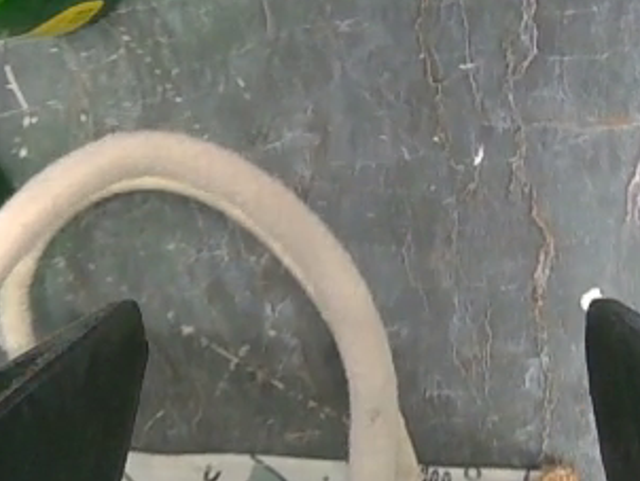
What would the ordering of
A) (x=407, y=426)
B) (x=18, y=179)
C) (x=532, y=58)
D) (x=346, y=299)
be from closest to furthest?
(x=346, y=299)
(x=532, y=58)
(x=407, y=426)
(x=18, y=179)

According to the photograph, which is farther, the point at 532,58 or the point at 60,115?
the point at 60,115

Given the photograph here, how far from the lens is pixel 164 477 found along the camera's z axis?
0.29 m

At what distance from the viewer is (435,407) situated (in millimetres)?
260

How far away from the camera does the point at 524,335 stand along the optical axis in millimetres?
250

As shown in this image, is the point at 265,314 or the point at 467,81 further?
the point at 265,314

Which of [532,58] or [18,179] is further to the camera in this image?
[18,179]

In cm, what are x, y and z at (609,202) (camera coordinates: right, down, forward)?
(8.5, -1.1, 23.9)

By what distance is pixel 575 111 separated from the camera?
238 mm

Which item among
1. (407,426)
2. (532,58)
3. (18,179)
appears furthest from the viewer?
(18,179)

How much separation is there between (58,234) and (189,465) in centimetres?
9.0

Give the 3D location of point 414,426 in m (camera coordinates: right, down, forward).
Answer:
(0.030, 0.059, 0.263)

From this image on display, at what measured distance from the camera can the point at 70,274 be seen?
0.944 ft

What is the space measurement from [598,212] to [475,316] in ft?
0.16

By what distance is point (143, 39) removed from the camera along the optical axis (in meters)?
0.27

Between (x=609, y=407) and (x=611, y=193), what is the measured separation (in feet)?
0.40

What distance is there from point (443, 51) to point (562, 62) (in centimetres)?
3.5

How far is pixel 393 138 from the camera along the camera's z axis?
0.25m

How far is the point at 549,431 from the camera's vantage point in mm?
252

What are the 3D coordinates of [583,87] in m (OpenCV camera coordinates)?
(0.077, -0.045, 0.236)

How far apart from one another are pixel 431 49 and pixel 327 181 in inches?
2.03

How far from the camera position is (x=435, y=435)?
261 millimetres

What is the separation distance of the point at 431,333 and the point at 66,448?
15.9cm
